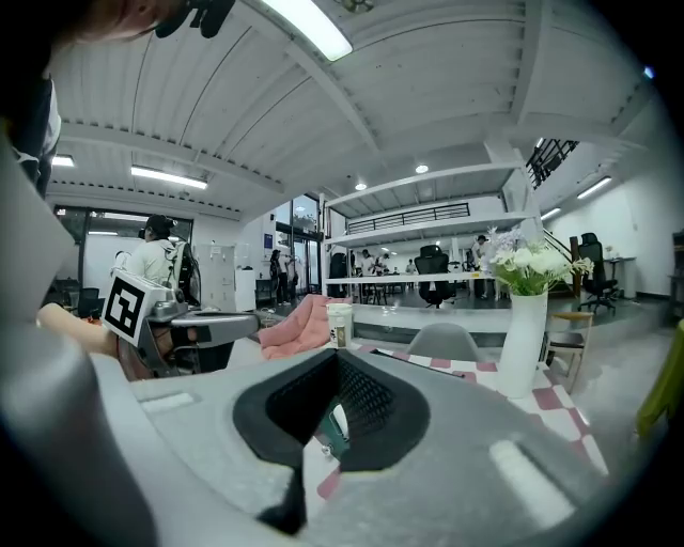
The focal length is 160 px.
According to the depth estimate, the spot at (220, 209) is 3.40 metres from the camera.
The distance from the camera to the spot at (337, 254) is 2.61 metres.
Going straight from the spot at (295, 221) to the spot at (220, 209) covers 2.38 metres.
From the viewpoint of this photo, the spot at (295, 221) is 5.25 metres away.
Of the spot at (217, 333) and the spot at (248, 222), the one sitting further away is the spot at (248, 222).
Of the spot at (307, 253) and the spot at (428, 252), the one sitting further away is the spot at (307, 253).
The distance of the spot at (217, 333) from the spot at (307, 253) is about 5.39 metres.
